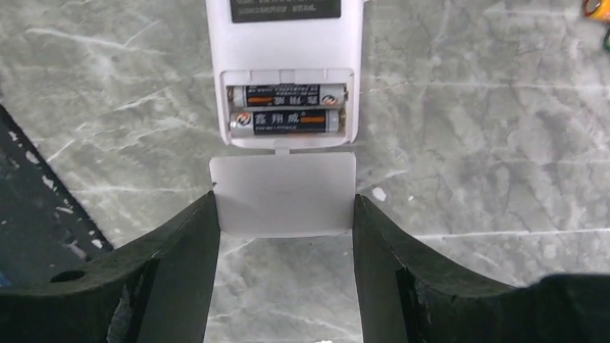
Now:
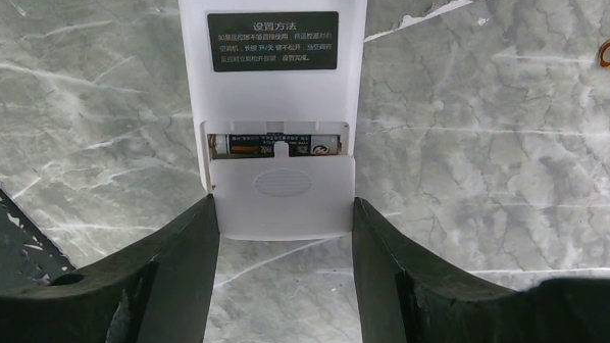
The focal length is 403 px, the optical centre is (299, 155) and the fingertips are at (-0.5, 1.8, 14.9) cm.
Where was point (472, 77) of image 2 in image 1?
[466, 32]
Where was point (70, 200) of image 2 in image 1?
[100, 162]
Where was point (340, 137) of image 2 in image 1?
[346, 86]
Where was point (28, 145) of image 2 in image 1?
[64, 108]
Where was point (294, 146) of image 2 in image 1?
[304, 97]
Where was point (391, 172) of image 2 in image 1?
[395, 128]
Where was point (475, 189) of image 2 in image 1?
[477, 145]
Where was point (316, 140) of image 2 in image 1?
[325, 90]
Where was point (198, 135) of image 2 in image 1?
[218, 86]
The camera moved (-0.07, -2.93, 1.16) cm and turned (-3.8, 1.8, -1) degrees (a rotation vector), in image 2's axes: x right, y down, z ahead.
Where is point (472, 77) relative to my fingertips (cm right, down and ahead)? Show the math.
Same point in image 1: (466, 32)
Lens distortion: small
With the camera's turn undone = (466, 32) rotated by (3.8, -1.8, 1) degrees = (457, 7)
Parallax in y = 7 - 77 = -70 px
Pixels from centre = 7 - 155 = -148 px
Depth = (focal length * move down - pixels from centre * move ahead) / parallax = (403 * (-2.93) - (-148) * 1.16) / (-70) = (-1180.79 - (-171.68)) / (-70) = -1009.11 / (-70) = 14.4 cm
Right of the camera = (x - centre x) * depth / focal length = (472 - 299) * 14.4 / 403 = 6.2 cm
Down from the camera = (y - centre y) * depth / focal length = (77 - 155) * 14.4 / 403 = -2.8 cm
Offset = (right, down, depth) - fingertips = (6.2, -2.8, 14.4) - (-0.5, 1.8, 14.9) = (6.7, -4.6, -0.5) cm
Between the fingers? no
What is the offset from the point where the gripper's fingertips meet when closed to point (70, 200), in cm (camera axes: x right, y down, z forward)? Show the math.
Same point in image 1: (100, 162)
Lens distortion: small
With the camera's turn undone = (100, 162) rotated by (3.8, -1.8, 1) degrees = (84, 132)
Parallax in y = 132 - 200 = -68 px
Pixels from centre = 132 - 155 = -23 px
Depth = (focal length * move down - pixels from centre * move ahead) / parallax = (403 * (-2.93) - (-23) * 1.16) / (-68) = (-1180.79 - (-26.68)) / (-68) = -1154.11 / (-68) = 17.0 cm
Right of the camera = (x - centre x) * depth / focal length = (70 - 299) * 17.0 / 403 = -9.7 cm
Down from the camera = (y - centre y) * depth / focal length = (200 - 155) * 17.0 / 403 = 1.9 cm
Offset = (right, down, depth) - fingertips = (-9.7, 1.9, 17.0) - (-0.5, 1.8, 14.9) = (-9.2, 0.1, 2.1) cm
Between the fingers? no
